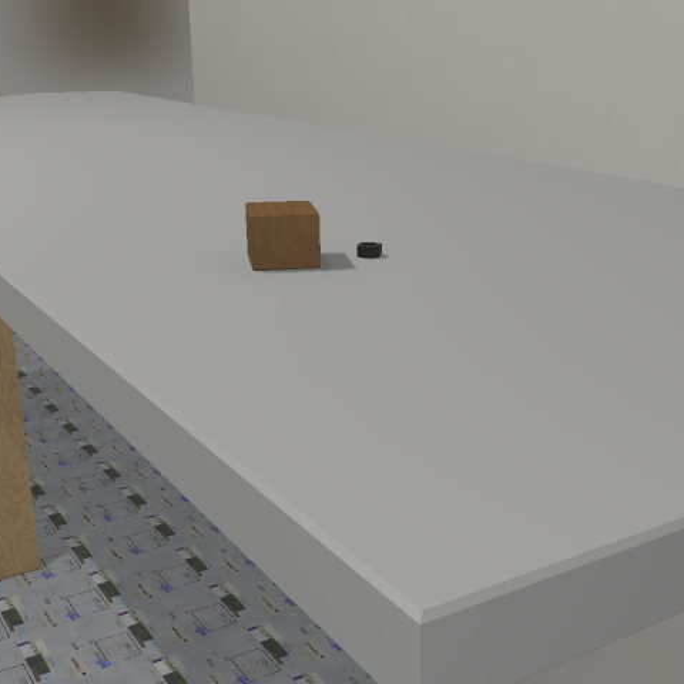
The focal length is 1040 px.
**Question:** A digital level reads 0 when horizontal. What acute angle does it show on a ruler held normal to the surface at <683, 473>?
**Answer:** 90 degrees

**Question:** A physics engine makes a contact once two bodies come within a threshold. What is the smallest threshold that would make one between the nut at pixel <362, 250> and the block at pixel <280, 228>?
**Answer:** 24 millimetres

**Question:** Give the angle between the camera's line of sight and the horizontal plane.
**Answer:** 17 degrees

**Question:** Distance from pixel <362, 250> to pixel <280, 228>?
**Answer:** 55 millimetres

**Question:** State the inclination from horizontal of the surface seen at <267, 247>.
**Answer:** 90 degrees

